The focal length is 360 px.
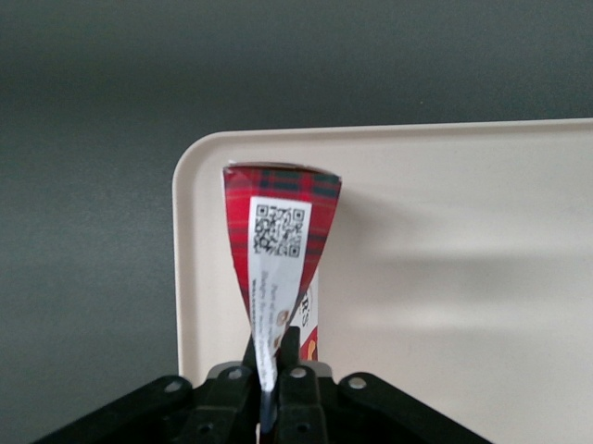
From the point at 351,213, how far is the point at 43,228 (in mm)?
207

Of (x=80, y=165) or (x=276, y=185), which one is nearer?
(x=276, y=185)

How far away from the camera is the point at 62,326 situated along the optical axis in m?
0.240

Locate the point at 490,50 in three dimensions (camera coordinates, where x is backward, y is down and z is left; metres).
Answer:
(-0.232, -0.115, -0.124)

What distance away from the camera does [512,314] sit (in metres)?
0.230

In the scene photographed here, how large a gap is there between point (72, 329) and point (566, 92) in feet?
1.181

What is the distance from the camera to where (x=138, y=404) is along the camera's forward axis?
10.0cm

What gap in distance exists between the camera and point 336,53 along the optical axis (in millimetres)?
236

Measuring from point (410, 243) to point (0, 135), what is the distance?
28.3 cm

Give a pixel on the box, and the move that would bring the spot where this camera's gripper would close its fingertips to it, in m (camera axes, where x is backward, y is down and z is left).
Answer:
[281,241], offset (0.048, -0.048, -0.006)

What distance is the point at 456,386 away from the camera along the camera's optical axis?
23.1 cm

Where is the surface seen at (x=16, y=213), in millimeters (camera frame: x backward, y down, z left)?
(-241, -9, 191)

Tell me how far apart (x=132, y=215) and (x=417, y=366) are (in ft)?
0.696

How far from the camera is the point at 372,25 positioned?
0.235m

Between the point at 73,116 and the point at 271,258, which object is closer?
the point at 271,258

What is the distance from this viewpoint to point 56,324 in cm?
24.0

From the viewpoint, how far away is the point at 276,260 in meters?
0.115
